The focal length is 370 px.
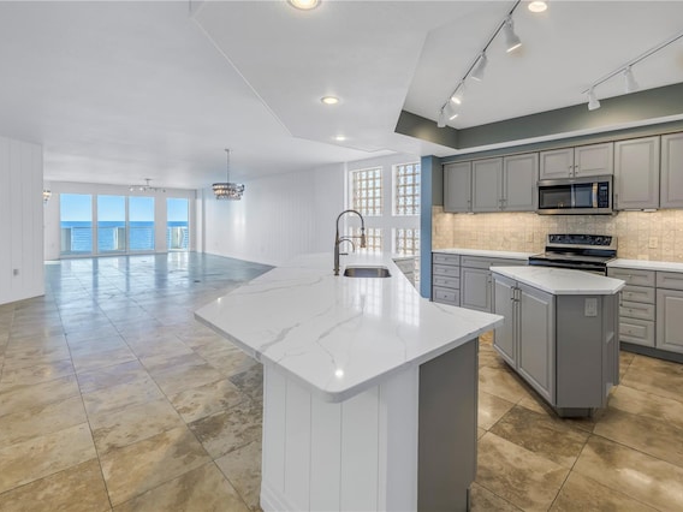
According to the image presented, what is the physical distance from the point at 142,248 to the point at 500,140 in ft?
44.2

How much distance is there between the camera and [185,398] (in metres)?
2.82

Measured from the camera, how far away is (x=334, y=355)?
44.8 inches

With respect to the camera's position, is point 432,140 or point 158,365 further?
point 432,140

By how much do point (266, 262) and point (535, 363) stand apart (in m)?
9.04

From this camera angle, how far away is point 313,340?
128 centimetres

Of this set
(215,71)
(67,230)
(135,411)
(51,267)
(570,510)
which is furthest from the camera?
(67,230)

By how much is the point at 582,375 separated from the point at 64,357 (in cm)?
449

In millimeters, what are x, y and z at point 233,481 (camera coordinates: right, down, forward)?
(-550, 1161, 1914)

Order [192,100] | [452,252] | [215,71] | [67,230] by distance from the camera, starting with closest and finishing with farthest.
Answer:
[215,71] → [192,100] → [452,252] → [67,230]

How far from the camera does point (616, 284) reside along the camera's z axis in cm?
247

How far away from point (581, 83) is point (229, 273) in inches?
311

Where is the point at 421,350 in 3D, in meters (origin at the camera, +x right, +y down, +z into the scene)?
(0.26, 0.31, 1.18)

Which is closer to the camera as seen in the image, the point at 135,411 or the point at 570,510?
the point at 570,510

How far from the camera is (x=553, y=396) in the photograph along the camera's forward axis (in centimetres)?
242

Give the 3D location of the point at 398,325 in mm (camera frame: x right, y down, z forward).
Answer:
(233, 279, 1469)

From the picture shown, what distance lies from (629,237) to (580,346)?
2.59 meters

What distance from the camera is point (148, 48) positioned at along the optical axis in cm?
293

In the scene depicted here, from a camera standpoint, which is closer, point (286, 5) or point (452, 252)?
point (286, 5)

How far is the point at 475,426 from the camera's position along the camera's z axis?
63.6 inches

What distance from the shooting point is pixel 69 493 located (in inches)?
73.2

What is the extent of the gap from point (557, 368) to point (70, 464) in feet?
9.84

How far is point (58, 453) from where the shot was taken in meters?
2.18
